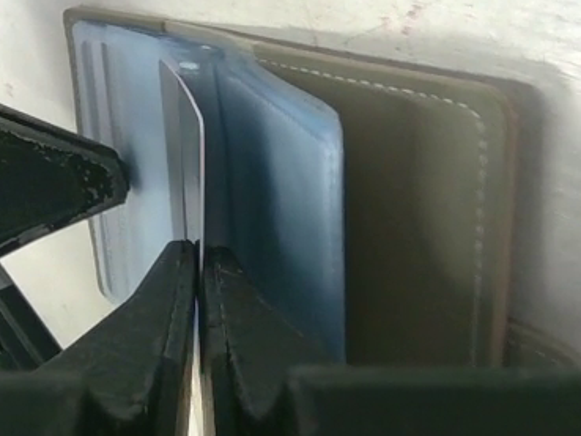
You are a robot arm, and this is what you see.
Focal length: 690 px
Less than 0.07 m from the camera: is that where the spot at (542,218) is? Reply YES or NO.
NO.
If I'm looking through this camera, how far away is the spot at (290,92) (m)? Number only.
0.13
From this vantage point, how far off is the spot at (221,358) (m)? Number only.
0.09
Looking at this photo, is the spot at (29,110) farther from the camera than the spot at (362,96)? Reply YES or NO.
YES.
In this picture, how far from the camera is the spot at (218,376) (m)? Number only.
0.08
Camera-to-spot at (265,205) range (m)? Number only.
0.14
